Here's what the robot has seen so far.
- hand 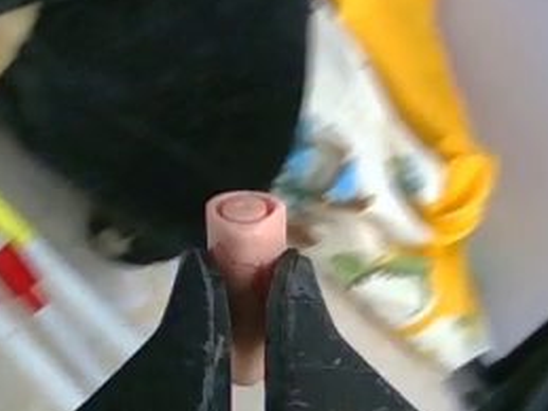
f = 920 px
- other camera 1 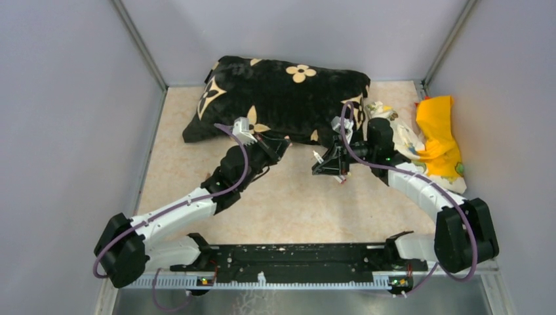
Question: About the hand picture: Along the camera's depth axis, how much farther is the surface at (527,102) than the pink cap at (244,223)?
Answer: Close to 63.3 cm.

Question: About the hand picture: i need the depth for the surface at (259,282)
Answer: About 13.0 cm.

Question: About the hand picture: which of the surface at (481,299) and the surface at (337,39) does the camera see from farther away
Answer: My answer is the surface at (481,299).

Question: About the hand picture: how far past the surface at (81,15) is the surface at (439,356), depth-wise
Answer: 37.7 cm, approximately.

